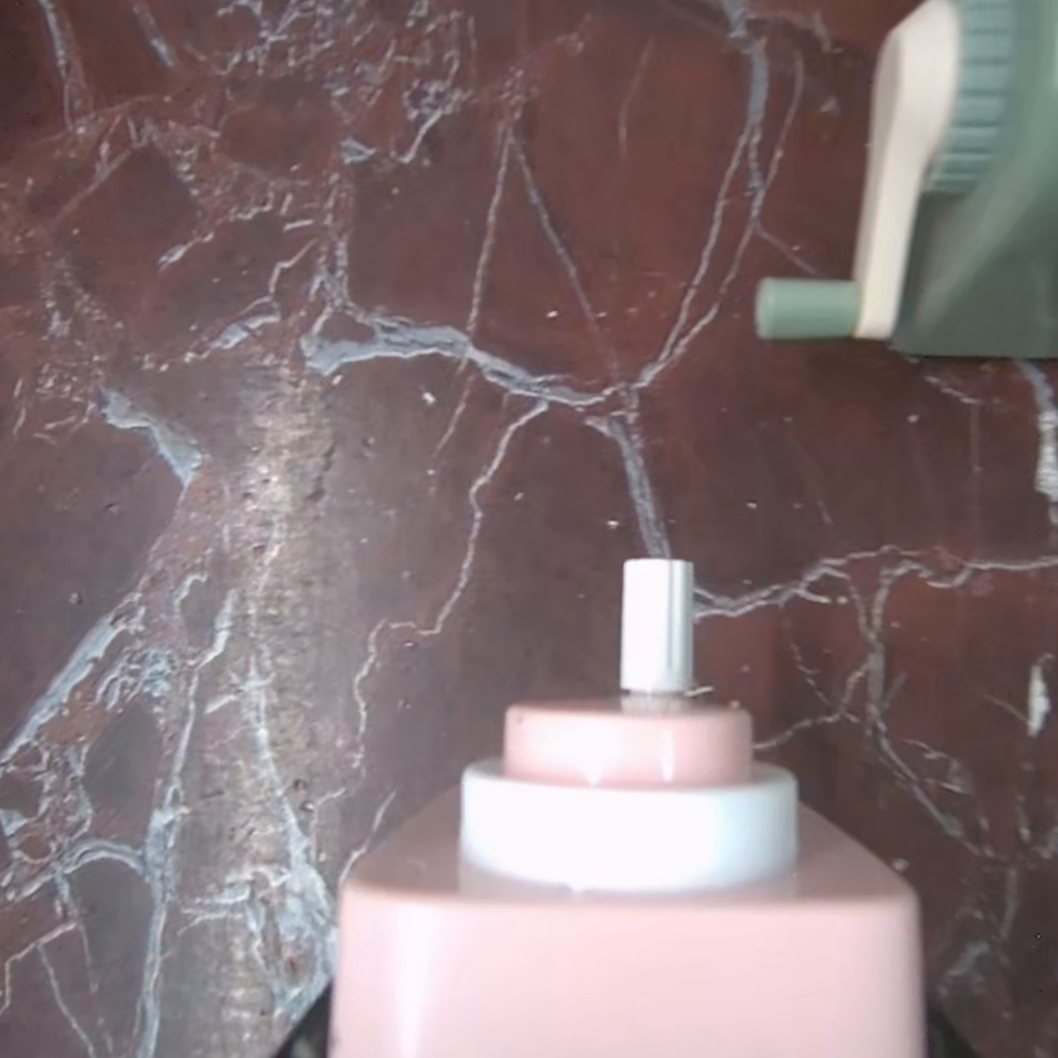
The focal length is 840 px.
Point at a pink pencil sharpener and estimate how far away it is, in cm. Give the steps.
Pixel: (623, 1033)
Endpoints: (337, 928), (919, 928)
Size in the image = 919 − 337 = 582 px
Physical size ≈ 4.9 cm
Depth = focal length × physical size / size in the image = 840 × 4.9 / 582 = 7.1 cm
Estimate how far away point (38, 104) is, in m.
0.222
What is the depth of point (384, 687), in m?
0.198
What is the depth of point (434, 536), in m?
0.203
